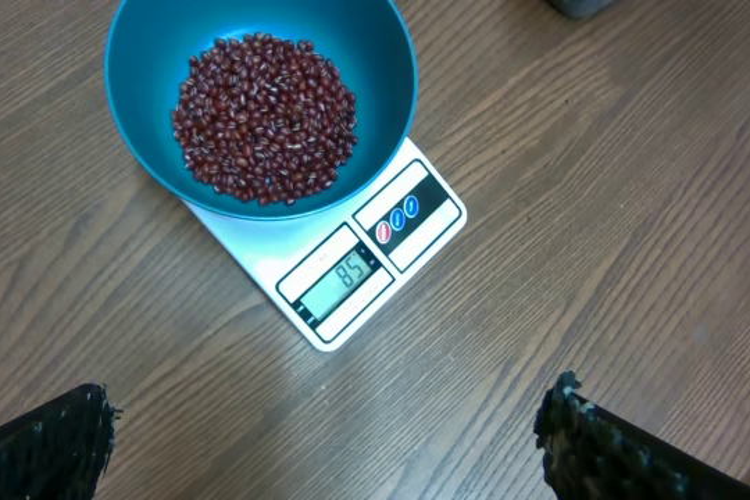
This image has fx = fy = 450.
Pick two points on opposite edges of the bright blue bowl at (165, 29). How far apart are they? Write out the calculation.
Physical size ≈ 16.0 cm
Edges: (111, 109), (414, 109)
Size in pixels = 414 - 111 = 303 px
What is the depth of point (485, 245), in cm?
35.2
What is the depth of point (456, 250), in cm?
34.8
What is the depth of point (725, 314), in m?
0.371
